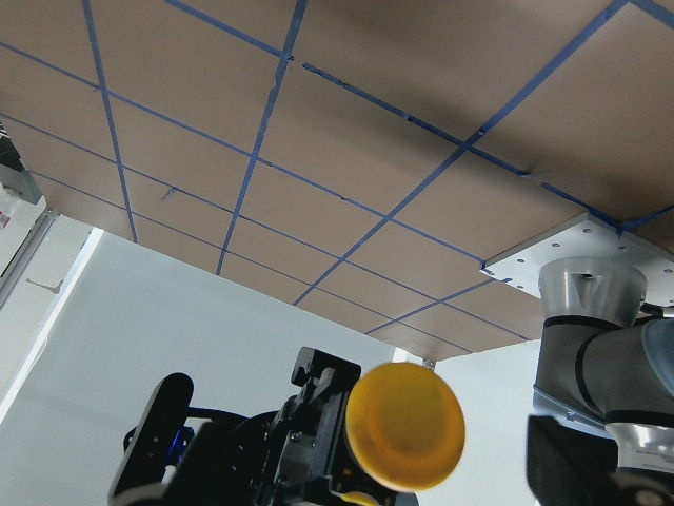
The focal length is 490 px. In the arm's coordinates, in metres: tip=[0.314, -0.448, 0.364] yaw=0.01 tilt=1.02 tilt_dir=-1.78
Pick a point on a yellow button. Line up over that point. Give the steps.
Yellow button: pixel (405, 429)
Spot straight below the gripper: (375, 429)
Error right in the picture ≈ 0.009 m
Error up in the picture ≈ 0.004 m
Picture right, in the arm's axes = (cos(yaw), sin(yaw)) = (cos(0.01), sin(0.01)) = (1.000, 0.010)
Picture up, in the arm's axes = (-sin(yaw), cos(yaw)) = (-0.010, 1.000)
Move = error right · picture right + error up · picture up = 0.009 · (1.000, 0.010) + 0.004 · (-0.010, 1.000) = (0.009, 0.004) m
New position = tip + move = (0.314, -0.448) + (0.009, 0.004) = (0.323, -0.444) m
Distance to move = √(0.009² + 0.004²) = 0.010 m
Lined up already (within 0.02 m)? 0.010 < 0.02, so yes
